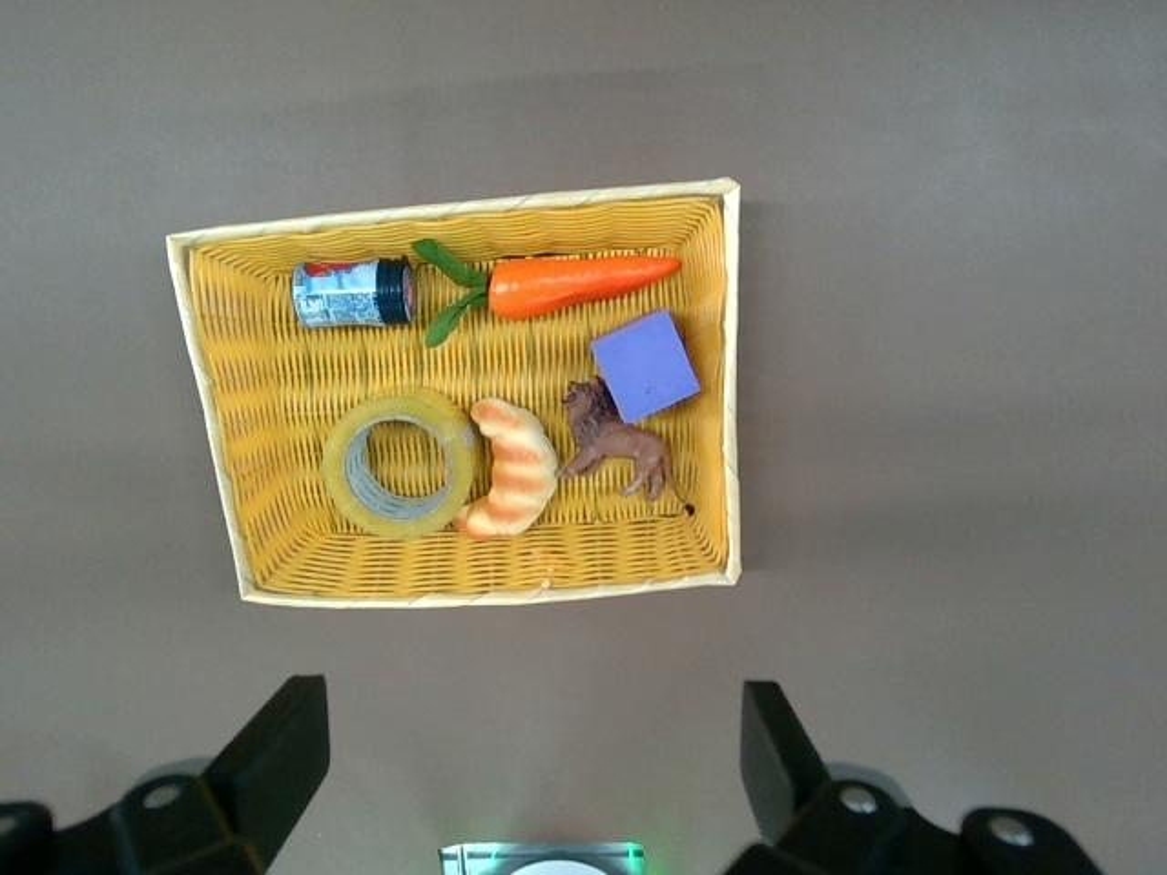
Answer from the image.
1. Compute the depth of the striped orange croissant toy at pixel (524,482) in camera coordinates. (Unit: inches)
21.4 inches
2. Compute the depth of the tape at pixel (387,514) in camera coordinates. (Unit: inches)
21.5 inches
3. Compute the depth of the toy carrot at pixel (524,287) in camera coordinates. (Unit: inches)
20.2 inches
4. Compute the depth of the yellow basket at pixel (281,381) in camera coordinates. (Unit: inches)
22.2 inches
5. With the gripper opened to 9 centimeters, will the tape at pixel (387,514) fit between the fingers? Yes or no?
No
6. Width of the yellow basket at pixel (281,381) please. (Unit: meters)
0.385 meters
